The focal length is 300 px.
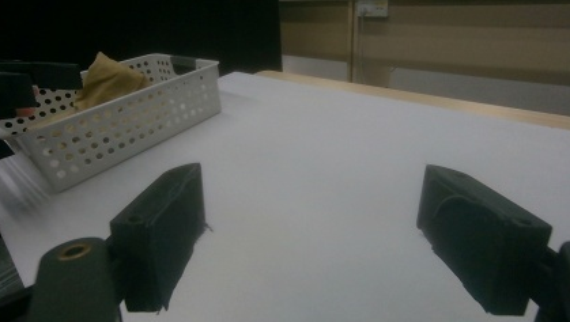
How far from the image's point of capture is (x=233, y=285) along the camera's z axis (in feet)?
0.741

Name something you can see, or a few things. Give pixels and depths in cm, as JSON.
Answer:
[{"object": "basket", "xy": [125, 122], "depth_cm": 38.4}, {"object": "cloth", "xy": [108, 75], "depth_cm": 42.8}]

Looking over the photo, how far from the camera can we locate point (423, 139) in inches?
14.99

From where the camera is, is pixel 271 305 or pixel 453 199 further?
pixel 271 305

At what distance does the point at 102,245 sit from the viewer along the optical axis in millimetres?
64

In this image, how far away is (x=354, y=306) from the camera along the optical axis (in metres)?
0.204

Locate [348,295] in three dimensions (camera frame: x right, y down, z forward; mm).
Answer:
(46, 97, 212)

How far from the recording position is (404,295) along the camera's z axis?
0.208m

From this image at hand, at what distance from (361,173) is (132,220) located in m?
0.291

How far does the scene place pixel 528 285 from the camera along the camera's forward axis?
0.061 metres

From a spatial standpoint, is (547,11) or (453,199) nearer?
(453,199)

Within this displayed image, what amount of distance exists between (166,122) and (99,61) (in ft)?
0.421

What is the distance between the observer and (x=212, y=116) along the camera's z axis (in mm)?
497

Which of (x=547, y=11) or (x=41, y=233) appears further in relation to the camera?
(x=547, y=11)

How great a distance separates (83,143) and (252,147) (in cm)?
20.4

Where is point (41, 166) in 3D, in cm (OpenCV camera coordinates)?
(-27.4, 0.6, 33.0)

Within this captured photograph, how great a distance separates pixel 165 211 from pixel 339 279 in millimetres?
184

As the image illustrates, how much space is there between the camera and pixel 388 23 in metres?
1.411
